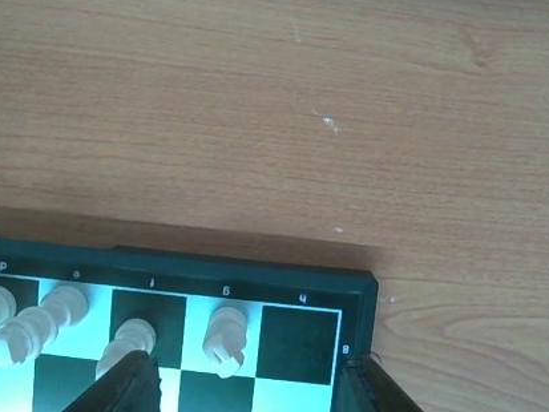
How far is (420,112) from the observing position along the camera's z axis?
0.225m

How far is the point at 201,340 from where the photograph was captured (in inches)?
8.57

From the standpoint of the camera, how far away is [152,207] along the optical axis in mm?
228

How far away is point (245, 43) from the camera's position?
22.2cm

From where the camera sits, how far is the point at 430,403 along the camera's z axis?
0.781 ft

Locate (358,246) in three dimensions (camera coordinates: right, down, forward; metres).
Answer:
(0.036, 0.018, 0.231)

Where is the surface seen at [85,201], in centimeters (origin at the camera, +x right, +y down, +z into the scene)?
(-8.4, -0.2, 22.8)

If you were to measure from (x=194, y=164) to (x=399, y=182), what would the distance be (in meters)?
0.089

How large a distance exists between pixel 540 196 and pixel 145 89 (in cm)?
17.7

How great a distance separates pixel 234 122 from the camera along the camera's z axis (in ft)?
0.739

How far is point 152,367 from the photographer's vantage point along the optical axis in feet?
0.276

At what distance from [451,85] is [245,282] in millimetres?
121

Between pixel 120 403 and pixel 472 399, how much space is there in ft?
0.688

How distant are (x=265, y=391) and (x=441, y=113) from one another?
140 mm

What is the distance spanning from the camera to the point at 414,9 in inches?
8.71

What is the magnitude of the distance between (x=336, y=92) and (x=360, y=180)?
39 mm

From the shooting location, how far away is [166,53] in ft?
0.729

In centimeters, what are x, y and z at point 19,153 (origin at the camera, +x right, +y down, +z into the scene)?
(-11.4, -2.3, 22.6)
